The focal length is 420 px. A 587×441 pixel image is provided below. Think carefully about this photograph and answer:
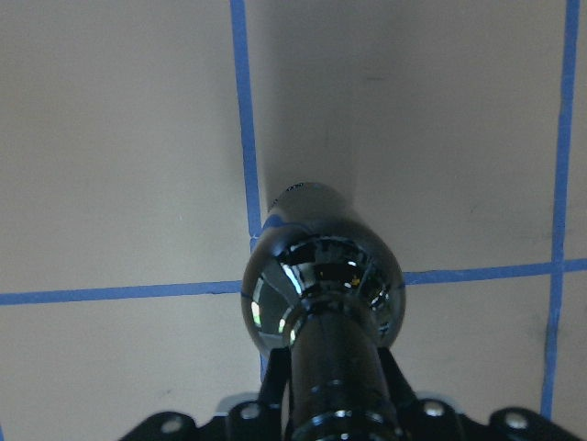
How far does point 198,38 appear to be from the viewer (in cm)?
30.2

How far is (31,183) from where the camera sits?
0.321 metres

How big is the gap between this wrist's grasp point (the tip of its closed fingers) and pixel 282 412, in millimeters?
46

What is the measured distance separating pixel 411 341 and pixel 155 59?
0.297 meters

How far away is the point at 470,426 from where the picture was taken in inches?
4.43

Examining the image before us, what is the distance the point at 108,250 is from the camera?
333 mm

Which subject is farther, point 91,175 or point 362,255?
point 91,175

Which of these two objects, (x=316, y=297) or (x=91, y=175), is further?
(x=91, y=175)

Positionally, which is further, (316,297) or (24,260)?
(24,260)

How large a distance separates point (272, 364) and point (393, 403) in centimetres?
4.3

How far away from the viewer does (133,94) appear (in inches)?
12.18

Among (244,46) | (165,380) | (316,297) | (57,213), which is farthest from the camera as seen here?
(165,380)

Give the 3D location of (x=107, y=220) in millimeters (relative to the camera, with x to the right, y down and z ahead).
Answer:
(-147, 0, 328)

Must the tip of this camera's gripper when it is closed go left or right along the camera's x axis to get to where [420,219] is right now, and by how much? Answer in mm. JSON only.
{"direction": "right", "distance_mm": 85}

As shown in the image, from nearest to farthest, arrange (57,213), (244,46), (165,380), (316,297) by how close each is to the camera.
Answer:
(316,297) → (244,46) → (57,213) → (165,380)

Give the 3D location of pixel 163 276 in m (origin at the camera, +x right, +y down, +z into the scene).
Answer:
(-0.107, 0.045, 0.338)

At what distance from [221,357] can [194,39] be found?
0.816ft

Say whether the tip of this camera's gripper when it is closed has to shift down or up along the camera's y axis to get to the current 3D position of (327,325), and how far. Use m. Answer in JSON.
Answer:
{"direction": "up", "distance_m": 0.024}

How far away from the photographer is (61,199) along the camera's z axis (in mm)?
324

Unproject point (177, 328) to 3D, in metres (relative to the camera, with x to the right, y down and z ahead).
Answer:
(-0.098, 0.089, 0.347)

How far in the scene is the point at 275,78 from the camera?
12.17 inches

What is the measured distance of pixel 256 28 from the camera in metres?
0.302

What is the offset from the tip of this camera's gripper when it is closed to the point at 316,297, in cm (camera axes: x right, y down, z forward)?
(-0.4, -2.9, 0.2)

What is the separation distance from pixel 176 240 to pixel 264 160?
0.306 ft

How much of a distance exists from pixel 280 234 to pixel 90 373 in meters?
0.265

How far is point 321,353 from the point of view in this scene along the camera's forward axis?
0.411 ft

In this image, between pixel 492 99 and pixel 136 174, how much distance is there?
27.3 cm
